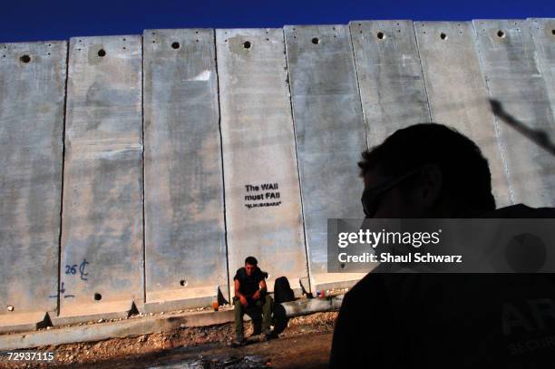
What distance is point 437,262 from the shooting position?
883 mm

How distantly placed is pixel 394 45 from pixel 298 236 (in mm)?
5066

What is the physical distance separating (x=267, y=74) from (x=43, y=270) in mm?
5890

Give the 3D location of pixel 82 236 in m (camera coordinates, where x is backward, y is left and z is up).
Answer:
(-7.73, 3.65, -0.97)

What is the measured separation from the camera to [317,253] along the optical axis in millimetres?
8117

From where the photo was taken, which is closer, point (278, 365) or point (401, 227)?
point (401, 227)

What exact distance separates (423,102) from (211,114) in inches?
187

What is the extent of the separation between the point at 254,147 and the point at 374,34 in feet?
13.2

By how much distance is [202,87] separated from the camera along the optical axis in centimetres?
875

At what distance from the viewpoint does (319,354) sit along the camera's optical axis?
5.35 m

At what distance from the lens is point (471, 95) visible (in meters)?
9.52

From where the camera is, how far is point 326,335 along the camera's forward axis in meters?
6.18

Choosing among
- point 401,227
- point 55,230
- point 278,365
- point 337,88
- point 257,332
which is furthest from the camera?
point 337,88

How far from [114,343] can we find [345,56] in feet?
24.3

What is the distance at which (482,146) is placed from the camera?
30.2 feet

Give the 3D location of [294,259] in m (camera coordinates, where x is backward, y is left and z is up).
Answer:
(-8.05, -0.33, -1.47)

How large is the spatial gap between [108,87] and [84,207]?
2569 mm

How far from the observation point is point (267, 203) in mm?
8227

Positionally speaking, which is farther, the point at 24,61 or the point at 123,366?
the point at 24,61

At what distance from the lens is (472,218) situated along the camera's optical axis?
0.88 meters

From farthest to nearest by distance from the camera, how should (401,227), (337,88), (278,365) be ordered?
(337,88) → (278,365) → (401,227)

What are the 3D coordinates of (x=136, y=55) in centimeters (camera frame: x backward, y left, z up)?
(-884, 303, 277)

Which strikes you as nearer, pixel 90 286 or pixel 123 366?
pixel 123 366
